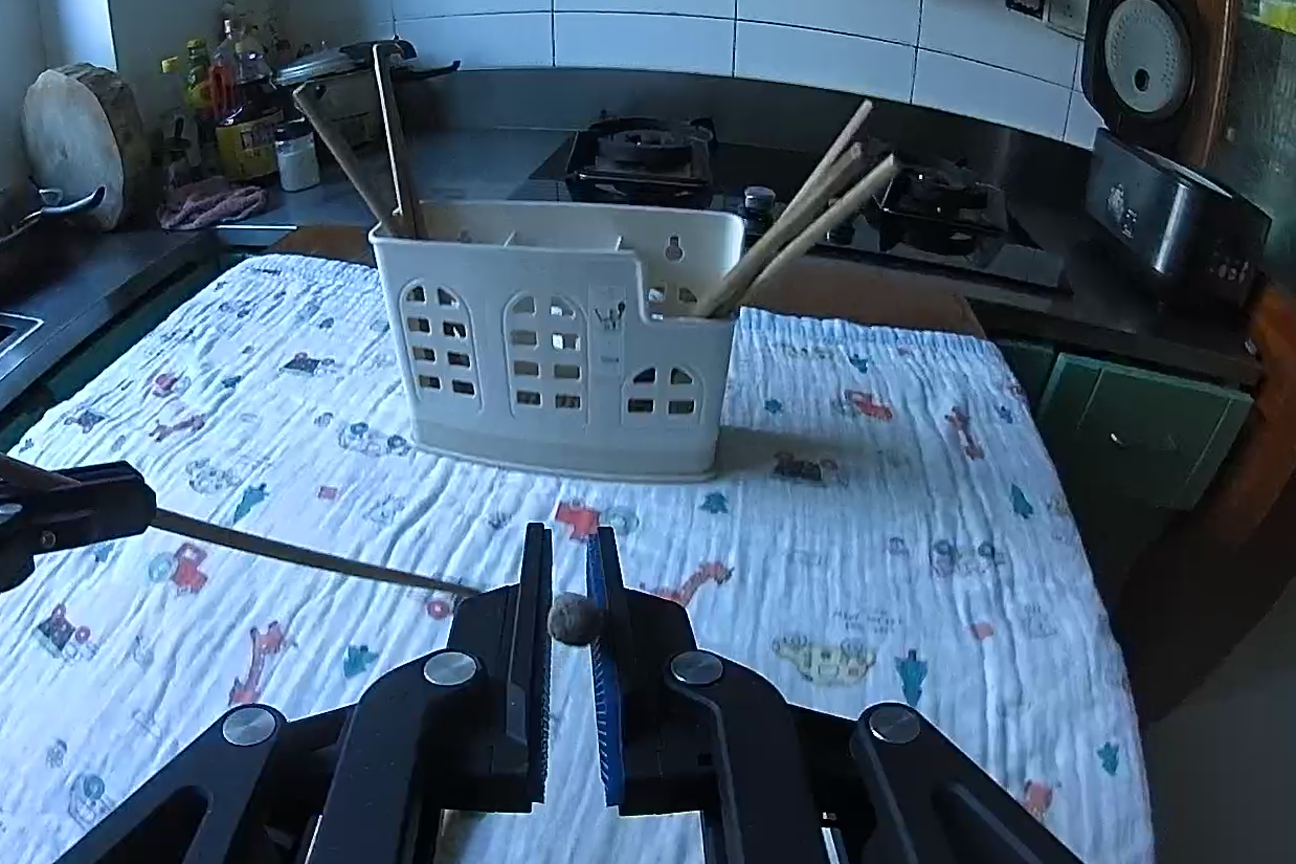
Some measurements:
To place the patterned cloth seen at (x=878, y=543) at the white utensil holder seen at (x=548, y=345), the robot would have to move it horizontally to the left in the image.
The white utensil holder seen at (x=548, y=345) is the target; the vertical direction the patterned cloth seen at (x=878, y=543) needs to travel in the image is up.
